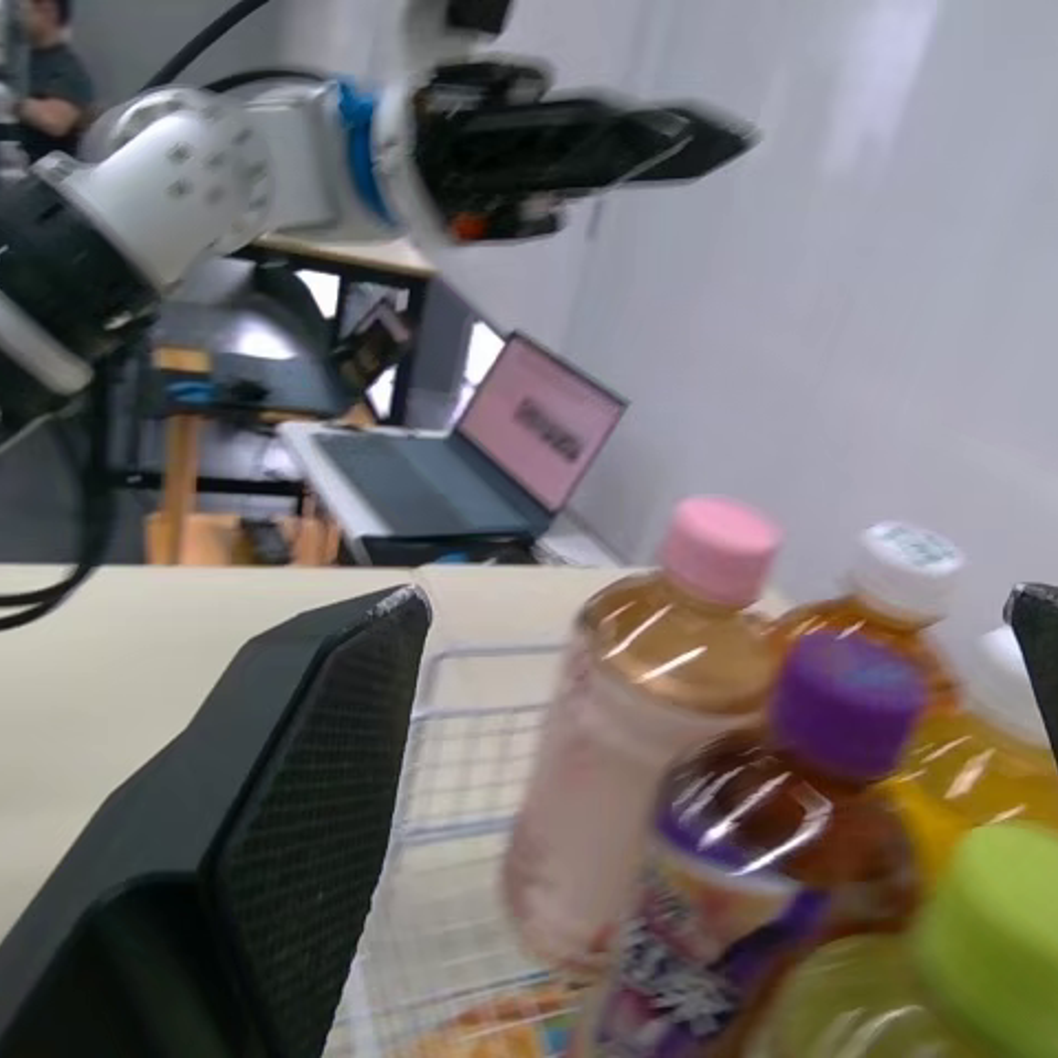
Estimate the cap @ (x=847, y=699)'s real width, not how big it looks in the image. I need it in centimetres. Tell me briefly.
The physical width of the cap @ (x=847, y=699) comes out to 3.0 centimetres.
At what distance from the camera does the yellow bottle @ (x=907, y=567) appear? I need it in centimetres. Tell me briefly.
The distance between the lens and the yellow bottle @ (x=907, y=567) is 26.1 centimetres.
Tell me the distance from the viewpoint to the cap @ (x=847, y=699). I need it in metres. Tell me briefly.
Along the camera's viewing axis, the cap @ (x=847, y=699) is 0.178 metres out.
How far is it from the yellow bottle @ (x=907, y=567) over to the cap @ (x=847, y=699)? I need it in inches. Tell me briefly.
Measured point to point, the yellow bottle @ (x=907, y=567) and the cap @ (x=847, y=699) are 3.7 inches apart.
